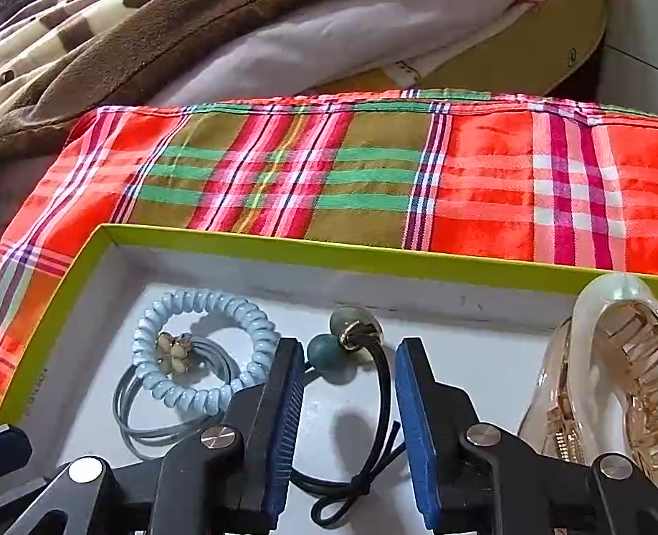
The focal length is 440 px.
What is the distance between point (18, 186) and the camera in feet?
1.16

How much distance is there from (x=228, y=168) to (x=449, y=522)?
0.20 m

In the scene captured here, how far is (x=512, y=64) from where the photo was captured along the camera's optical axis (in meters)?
0.53

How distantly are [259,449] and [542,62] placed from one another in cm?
67.9

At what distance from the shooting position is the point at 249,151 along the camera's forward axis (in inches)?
9.04

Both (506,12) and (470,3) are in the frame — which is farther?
(506,12)

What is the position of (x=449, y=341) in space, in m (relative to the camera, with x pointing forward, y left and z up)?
(0.146, -0.041, -0.025)

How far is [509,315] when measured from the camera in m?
0.14

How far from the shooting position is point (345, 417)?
140mm

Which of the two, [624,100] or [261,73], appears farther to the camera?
[624,100]

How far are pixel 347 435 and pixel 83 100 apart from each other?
0.41 m

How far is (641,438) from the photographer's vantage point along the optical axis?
96 millimetres

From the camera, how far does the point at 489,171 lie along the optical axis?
181 mm

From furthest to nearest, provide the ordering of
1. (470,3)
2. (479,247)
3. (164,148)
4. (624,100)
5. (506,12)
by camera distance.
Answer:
(624,100), (506,12), (470,3), (164,148), (479,247)

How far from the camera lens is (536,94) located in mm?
608

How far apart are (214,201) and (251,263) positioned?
67 mm

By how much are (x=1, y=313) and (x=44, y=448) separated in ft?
0.34

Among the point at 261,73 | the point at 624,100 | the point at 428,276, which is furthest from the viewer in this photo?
the point at 624,100

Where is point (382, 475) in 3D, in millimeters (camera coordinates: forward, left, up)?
(127, -16, -65)

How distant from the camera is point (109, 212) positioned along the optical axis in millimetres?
225

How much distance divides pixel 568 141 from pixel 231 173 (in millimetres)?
168

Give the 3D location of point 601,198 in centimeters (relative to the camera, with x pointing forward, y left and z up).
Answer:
(16.0, -11.6, 2.8)

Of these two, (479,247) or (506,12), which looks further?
(506,12)
